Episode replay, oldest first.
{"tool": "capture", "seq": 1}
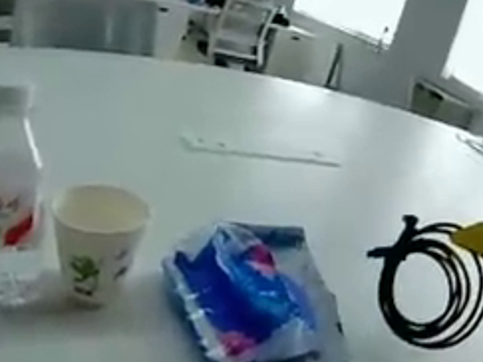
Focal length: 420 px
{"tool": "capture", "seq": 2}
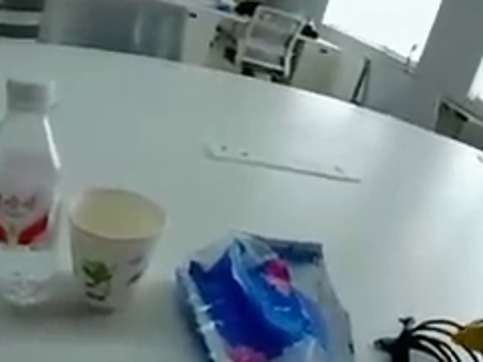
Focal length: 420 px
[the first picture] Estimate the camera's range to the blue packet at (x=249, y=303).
Approximately 32.9 cm
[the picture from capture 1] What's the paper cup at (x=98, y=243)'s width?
Approximately 6.4 cm
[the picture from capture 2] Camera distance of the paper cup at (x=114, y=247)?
Approximately 28.7 cm
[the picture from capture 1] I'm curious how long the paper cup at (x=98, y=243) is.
Approximately 9.0 cm
